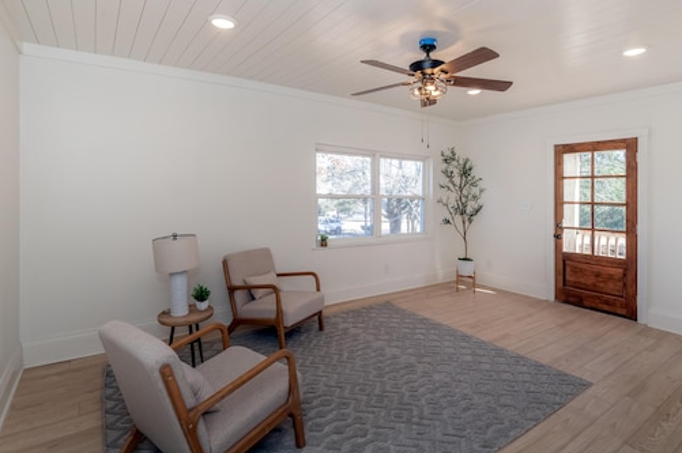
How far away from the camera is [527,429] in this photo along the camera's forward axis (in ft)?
7.80

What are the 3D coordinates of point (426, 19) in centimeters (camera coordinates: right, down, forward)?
(59, -144, 240)

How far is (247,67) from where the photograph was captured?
3.35 metres

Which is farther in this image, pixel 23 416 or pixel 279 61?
pixel 279 61

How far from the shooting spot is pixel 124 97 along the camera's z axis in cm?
312

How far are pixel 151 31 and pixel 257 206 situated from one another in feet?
6.46

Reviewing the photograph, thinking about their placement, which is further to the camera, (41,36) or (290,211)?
(290,211)

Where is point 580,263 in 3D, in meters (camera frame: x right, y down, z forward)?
(3.05, 0.45, 4.79)

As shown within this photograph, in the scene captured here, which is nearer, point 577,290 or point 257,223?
point 257,223

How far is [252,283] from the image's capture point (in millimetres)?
3578

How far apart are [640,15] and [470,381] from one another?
2.85m

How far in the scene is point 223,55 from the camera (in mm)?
3024

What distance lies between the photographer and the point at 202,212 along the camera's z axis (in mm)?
3612

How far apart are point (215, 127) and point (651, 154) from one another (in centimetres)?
483

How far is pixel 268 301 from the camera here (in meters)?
3.44

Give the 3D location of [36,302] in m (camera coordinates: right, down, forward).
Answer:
(-2.57, 0.63, 2.89)

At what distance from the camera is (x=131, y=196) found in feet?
10.6

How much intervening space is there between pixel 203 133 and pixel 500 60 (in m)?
2.92

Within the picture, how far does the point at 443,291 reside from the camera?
5378mm

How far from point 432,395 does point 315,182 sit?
264 centimetres

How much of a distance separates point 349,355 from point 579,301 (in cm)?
335

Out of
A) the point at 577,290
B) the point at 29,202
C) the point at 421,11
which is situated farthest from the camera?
the point at 577,290

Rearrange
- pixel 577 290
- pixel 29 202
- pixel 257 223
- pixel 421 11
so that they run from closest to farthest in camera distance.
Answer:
pixel 421 11 < pixel 29 202 < pixel 257 223 < pixel 577 290
